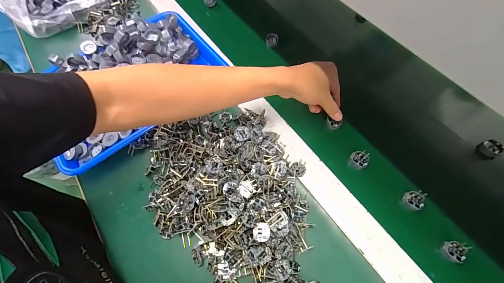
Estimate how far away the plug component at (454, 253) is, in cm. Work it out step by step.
Endpoints: (441, 245), (466, 258)
Physical size ~ 4.0 cm
Size in the image = sqrt((466 - 441)**2 + (258 - 245)**2) = 28 px
Focal length ~ 250 px
Depth = focal length * physical size / size in the image = 250 * 4.0 / 28 = 35.7 cm
